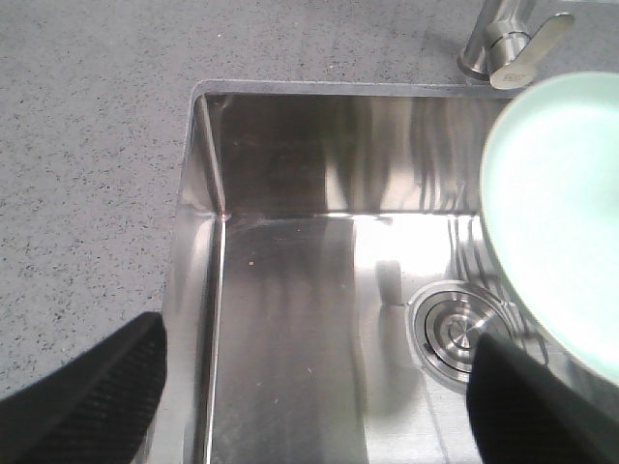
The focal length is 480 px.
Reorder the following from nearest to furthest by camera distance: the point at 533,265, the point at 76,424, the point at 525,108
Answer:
the point at 76,424 → the point at 533,265 → the point at 525,108

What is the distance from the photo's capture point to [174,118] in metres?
0.414

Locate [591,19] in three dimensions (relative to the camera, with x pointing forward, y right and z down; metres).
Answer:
(0.567, 0.351, -0.225)

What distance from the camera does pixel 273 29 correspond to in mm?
505

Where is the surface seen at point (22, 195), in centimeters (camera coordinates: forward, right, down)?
(35.4, -20.0, -1.0)

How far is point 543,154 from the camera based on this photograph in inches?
12.21

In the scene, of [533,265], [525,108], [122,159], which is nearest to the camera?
[533,265]

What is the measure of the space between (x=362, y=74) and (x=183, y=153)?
0.686 feet

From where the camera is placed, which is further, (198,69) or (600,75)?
(198,69)

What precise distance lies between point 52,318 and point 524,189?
304mm

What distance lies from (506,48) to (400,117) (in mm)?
105

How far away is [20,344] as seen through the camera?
289mm

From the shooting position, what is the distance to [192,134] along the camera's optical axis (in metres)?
0.380

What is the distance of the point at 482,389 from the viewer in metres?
0.102

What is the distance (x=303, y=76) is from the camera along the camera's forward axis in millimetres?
464

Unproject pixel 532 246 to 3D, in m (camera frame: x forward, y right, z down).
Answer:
(0.280, 0.139, 0.022)

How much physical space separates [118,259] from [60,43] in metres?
0.259

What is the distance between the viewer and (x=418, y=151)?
1.624 ft

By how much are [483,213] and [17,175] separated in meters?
0.331

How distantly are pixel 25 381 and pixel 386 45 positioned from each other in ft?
1.417

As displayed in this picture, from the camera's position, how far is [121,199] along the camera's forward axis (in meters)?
0.358

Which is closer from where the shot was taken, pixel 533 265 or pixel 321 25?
pixel 533 265

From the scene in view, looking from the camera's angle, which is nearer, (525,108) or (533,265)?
(533,265)
